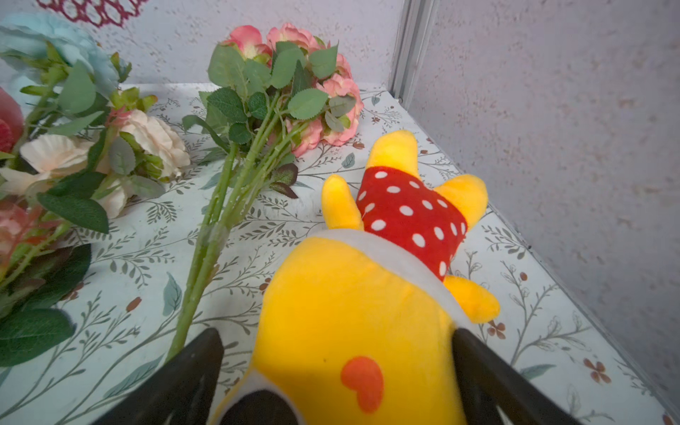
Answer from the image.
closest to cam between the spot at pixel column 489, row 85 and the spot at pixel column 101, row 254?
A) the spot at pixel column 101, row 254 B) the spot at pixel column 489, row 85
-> A) the spot at pixel column 101, row 254
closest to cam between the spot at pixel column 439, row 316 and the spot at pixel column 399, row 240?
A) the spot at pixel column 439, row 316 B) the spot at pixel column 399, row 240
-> A) the spot at pixel column 439, row 316
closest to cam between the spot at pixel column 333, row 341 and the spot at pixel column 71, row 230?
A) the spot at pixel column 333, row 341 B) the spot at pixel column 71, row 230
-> A) the spot at pixel column 333, row 341
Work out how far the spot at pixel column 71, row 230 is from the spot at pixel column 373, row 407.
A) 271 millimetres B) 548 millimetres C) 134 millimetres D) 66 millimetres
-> A) 271 millimetres
